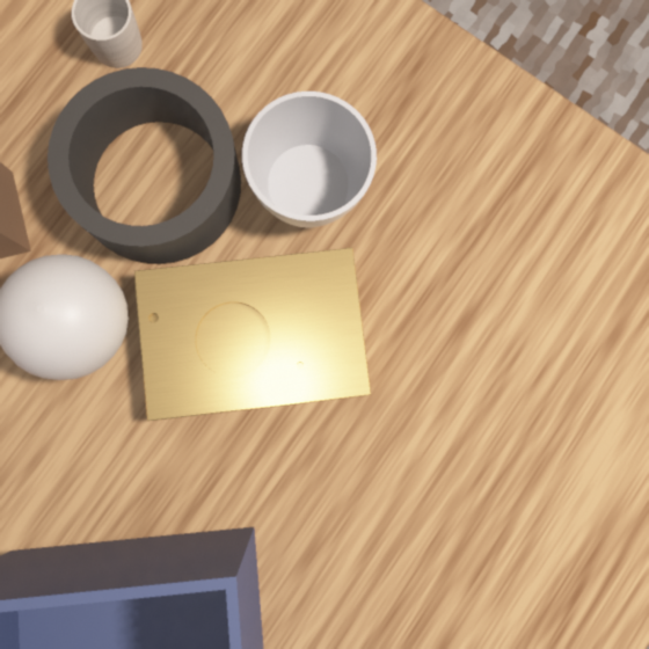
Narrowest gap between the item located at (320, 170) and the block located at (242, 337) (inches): 0.5
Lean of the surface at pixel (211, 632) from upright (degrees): 90
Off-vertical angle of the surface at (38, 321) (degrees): 80
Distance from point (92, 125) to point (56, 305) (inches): 4.3
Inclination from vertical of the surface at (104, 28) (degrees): 90
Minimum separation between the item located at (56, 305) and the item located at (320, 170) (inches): 3.5
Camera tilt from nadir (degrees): 7
